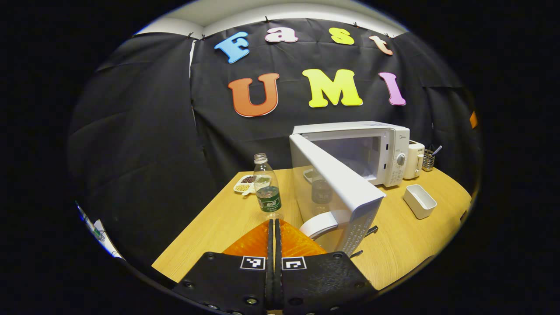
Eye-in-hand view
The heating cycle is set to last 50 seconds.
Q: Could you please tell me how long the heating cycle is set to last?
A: 50 seconds
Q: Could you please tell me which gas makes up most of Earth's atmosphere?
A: Nitrogen
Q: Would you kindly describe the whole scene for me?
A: A wide fisheye view shows a light wooden table with a white microwave whose door is open, a clear bottle with a green label, and a small white container. Behind the table hangs a black curtain with colourful letters spelling "Fast UMI". A dark gripper with printed black-and-white markers is visible at the bottom.
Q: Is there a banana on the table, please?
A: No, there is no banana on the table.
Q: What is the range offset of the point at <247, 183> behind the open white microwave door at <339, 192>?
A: 470 mm
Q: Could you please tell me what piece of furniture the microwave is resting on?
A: A wooden table
